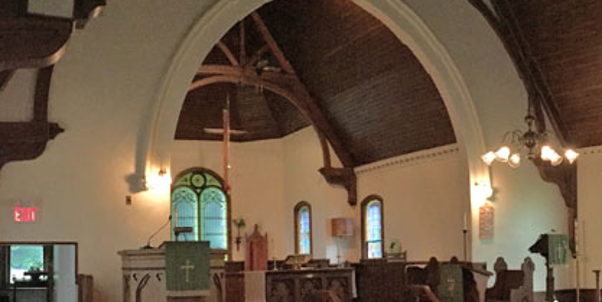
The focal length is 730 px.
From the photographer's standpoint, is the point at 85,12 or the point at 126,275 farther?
the point at 126,275

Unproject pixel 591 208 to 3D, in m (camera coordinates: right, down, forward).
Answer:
(4.60, 0.91, 11.26)

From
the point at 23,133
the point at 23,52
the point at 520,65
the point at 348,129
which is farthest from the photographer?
the point at 348,129

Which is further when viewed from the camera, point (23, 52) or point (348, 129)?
point (348, 129)

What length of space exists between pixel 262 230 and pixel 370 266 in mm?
4056

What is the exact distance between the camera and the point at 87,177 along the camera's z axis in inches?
323

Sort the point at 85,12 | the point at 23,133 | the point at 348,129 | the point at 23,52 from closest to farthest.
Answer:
1. the point at 23,52
2. the point at 85,12
3. the point at 23,133
4. the point at 348,129

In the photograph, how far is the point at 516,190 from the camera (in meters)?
11.0

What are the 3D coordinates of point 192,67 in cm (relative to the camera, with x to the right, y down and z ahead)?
(-125, -97, 877)

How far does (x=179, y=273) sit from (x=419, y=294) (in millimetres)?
2738

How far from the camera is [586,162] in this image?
37.5 feet

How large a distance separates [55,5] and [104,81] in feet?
14.0

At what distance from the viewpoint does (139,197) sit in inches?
331

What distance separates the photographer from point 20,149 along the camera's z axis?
7.94m

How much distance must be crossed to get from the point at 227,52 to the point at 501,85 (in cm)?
479

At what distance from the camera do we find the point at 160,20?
863 centimetres

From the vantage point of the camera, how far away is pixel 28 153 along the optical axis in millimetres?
7957

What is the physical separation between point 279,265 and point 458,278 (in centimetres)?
423

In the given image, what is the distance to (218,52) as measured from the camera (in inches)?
548

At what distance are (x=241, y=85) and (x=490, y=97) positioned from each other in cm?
573

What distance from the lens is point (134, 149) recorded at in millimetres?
8520

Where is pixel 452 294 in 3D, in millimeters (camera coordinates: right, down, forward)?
(1809, 1702, 8543)

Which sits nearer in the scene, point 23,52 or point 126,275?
point 23,52
